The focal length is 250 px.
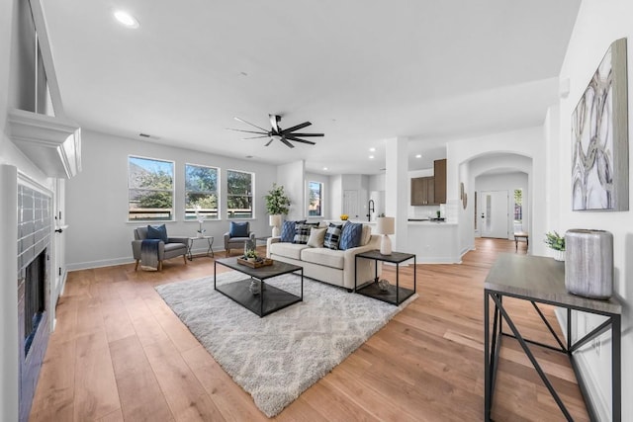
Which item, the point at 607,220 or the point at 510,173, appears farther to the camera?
the point at 510,173

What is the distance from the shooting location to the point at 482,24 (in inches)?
77.5

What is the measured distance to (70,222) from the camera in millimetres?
4500

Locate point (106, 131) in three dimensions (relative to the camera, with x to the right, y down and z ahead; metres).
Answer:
(-3.96, -1.49, 4.67)

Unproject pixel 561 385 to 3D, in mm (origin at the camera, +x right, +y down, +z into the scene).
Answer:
(1600, 1144, 1620)

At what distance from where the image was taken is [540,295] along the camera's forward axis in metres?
1.15

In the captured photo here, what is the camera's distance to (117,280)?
3.91 m

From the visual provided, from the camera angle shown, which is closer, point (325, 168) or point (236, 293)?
point (236, 293)

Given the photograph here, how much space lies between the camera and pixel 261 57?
2.41 metres

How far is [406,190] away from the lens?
16.5ft

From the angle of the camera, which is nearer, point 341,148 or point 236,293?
point 236,293

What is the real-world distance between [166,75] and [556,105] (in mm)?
4917

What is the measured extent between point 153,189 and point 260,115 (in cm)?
342

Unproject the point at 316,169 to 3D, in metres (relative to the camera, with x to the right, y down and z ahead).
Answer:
(-0.02, -1.53, 9.14)

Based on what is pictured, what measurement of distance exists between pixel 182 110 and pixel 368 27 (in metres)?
2.92

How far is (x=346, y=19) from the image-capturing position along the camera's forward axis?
1.92m

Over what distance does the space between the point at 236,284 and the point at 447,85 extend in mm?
3709

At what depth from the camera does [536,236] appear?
4.16 m

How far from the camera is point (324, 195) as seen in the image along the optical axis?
10.5 meters

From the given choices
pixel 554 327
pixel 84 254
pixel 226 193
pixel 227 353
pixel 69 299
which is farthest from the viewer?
pixel 226 193

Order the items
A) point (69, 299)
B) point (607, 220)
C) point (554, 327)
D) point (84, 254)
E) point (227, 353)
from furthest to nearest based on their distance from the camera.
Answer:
point (84, 254) > point (69, 299) > point (554, 327) > point (227, 353) > point (607, 220)

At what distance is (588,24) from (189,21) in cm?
279

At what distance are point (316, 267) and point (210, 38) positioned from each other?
2945 millimetres
